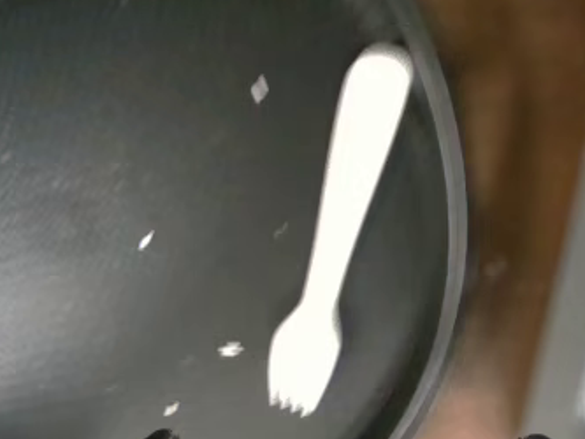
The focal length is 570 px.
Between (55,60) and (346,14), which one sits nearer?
(346,14)

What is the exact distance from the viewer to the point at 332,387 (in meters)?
0.256

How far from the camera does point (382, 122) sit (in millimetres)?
218

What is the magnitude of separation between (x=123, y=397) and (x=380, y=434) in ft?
0.439

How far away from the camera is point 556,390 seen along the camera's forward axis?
21.7 centimetres

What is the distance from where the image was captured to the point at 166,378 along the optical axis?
11.25 inches

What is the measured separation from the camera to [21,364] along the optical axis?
1.017 ft

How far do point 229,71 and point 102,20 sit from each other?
58 mm

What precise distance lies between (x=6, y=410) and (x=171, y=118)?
0.638 ft

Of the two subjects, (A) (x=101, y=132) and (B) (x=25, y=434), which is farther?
(B) (x=25, y=434)

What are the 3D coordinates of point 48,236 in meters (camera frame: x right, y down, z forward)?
(-0.115, 0.008, 0.284)

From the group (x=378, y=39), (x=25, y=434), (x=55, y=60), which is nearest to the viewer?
(x=378, y=39)

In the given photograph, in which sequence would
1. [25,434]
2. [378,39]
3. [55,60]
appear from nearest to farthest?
1. [378,39]
2. [55,60]
3. [25,434]

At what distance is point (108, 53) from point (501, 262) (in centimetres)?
18.6

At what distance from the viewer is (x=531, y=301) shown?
0.741 ft

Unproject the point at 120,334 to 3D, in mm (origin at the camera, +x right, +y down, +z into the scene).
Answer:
(-84, 57, 287)

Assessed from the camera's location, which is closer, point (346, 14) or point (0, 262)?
point (346, 14)

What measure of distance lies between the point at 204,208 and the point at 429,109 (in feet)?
0.348

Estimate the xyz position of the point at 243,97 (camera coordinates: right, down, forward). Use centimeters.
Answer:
(-1.9, -5.0, 23.9)

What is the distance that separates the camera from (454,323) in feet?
0.766

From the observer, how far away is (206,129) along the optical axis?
0.248 metres

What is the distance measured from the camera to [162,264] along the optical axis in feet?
0.885

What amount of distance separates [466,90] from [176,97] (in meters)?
0.119
